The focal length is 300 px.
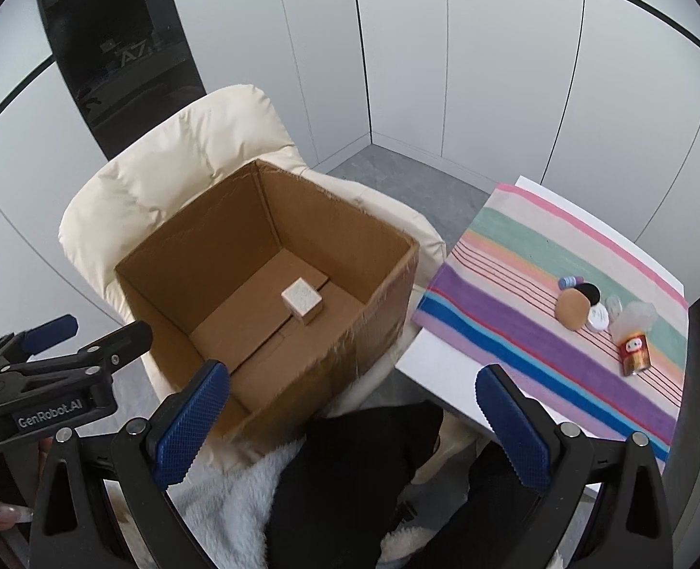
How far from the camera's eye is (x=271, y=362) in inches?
17.93

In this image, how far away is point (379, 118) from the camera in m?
1.311

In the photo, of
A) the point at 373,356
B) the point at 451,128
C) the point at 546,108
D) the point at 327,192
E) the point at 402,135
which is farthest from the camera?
the point at 402,135

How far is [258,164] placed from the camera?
412 millimetres

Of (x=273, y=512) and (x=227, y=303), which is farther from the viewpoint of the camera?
(x=227, y=303)

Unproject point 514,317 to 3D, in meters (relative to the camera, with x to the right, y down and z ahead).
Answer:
(0.258, 0.052, 0.413)

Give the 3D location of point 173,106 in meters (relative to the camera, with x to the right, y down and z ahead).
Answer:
(-0.551, -0.551, 0.678)

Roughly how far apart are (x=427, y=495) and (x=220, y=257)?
2.510 feet

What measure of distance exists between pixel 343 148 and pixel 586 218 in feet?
3.773

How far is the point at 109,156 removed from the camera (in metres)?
0.599

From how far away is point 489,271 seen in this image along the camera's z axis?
46.4cm

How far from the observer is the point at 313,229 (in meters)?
0.441

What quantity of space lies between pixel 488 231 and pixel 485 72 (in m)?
0.735

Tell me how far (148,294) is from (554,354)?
0.629 meters

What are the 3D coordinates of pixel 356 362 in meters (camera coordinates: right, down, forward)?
(0.008, 0.088, 0.328)

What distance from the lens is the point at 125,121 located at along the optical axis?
1.917 feet

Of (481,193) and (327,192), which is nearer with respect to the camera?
(327,192)

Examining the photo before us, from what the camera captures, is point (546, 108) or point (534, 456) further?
point (546, 108)

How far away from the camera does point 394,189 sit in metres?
1.254

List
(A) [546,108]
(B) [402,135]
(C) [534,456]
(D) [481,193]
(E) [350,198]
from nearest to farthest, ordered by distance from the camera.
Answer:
(C) [534,456] → (E) [350,198] → (A) [546,108] → (D) [481,193] → (B) [402,135]

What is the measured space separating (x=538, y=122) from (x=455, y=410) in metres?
0.987

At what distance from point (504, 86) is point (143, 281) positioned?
1160mm

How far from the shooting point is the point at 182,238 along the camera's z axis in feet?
1.271
